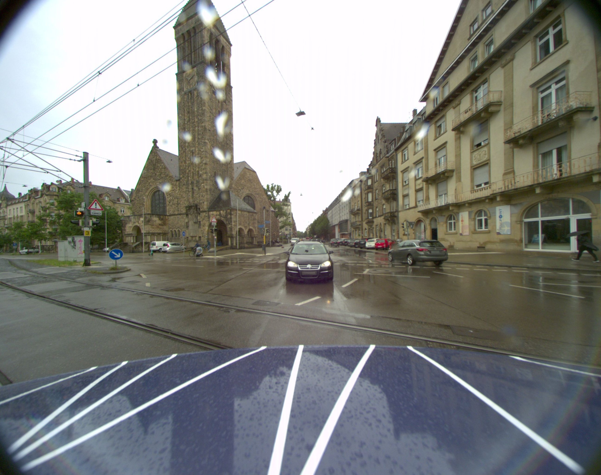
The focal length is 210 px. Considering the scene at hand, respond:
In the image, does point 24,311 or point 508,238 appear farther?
point 508,238

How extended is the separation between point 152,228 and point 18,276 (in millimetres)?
29547

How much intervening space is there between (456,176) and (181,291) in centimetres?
2546

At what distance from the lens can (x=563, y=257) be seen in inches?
499

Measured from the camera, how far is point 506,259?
639 inches

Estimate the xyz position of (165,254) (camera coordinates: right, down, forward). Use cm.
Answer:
(-1940, 206, 3002)

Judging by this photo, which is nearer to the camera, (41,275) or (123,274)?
(123,274)

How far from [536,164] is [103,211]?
29335 millimetres

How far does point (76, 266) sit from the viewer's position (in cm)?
1497

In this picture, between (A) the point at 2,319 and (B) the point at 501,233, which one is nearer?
(A) the point at 2,319

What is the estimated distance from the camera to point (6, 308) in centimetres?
561

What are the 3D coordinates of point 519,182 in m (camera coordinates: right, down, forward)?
(15.66, -4.10, 15.17)

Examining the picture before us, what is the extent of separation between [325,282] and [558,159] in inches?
674

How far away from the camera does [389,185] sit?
121 feet

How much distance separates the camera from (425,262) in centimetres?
1078

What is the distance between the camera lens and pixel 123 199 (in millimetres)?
75769

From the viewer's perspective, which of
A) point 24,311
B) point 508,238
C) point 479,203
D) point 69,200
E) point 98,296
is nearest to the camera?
point 24,311

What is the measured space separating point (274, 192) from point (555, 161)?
238 ft

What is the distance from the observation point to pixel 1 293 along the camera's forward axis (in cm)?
753

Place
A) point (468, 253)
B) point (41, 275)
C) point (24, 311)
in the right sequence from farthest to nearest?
1. point (468, 253)
2. point (41, 275)
3. point (24, 311)

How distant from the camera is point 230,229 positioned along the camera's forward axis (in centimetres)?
3442

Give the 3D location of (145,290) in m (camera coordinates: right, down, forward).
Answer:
(-5.44, 1.76, 7.33)

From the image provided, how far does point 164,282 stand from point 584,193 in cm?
2191
